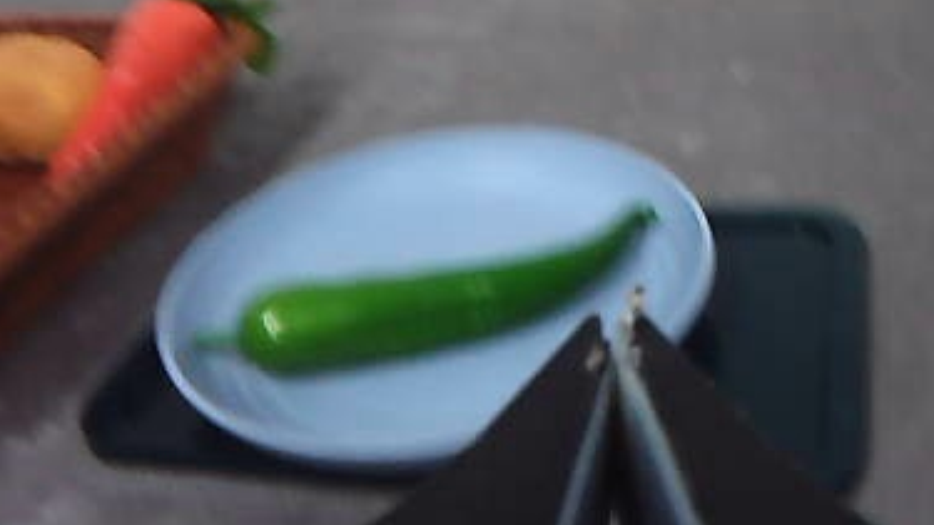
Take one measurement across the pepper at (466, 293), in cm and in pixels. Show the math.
Real size ~ 14.2 cm
Endpoints: (232, 348), (618, 258)
Apparent size = sqrt((618 - 232)**2 + (348 - 258)**2) = 396 px
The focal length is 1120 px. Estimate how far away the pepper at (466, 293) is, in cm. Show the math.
Distance = focal length * real size / apparent size = 1120 * 14.2 / 396 = 40.2 cm
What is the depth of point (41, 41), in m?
0.54
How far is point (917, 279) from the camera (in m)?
0.43
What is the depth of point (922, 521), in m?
0.33
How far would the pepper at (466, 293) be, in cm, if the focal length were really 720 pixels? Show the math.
Distance = focal length * real size / apparent size = 720 * 14.2 / 396 = 25.8 cm
